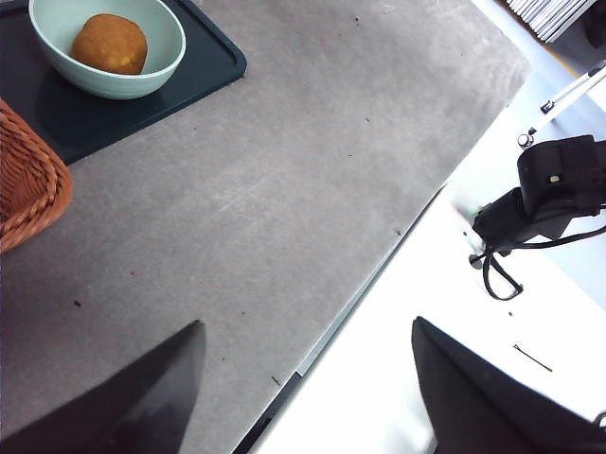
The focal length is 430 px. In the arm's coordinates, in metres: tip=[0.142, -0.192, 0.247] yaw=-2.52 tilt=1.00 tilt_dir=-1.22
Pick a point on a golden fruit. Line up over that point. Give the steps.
Golden fruit: at (110, 44)
Going straight down, the gripper lands at: (186, 441)
Gap right in the picture ≈ -0.119 m
Gap up in the picture ≈ 0.287 m
Picture right, in the arm's axes = (cos(yaw), sin(yaw)) = (cos(-2.52), sin(-2.52)) = (-0.813, -0.582)
Picture up, in the arm's axes = (-sin(yaw), cos(yaw)) = (0.582, -0.813)
Move = gap right * picture right + gap up * picture up = -0.119 * (-0.813, -0.582) + 0.287 * (0.582, -0.813) = (0.264, -0.164) m
New position = tip + move = (0.142, -0.192) + (0.264, -0.164) = (0.406, -0.356) m
Distance to move = sqrt(0.264^2 + (-0.164)^2) = 0.311 m
Lined up to begin with (within 0.02 m)? 0.311 >= 0.02, so no
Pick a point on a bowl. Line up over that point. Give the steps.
Bowl: at (168, 64)
Going straight down, the gripper lands at: (186, 441)
Gap right in the picture ≈ -0.073 m
Gap up in the picture ≈ 0.300 m
Picture right, in the arm's axes = (cos(yaw), sin(yaw)) = (cos(-2.52), sin(-2.52)) = (-0.813, -0.582)
Picture up, in the arm's axes = (-sin(yaw), cos(yaw)) = (0.582, -0.813)
Move = gap right * picture right + gap up * picture up = -0.073 * (-0.813, -0.582) + 0.300 * (0.582, -0.813) = (0.234, -0.201) m
New position = tip + move = (0.142, -0.192) + (0.234, -0.201) = (0.376, -0.393) m
Distance to move = sqrt(0.234^2 + (-0.201)^2) = 0.308 m
Lined up to begin with (within 0.02 m)? 0.308 >= 0.02, so no
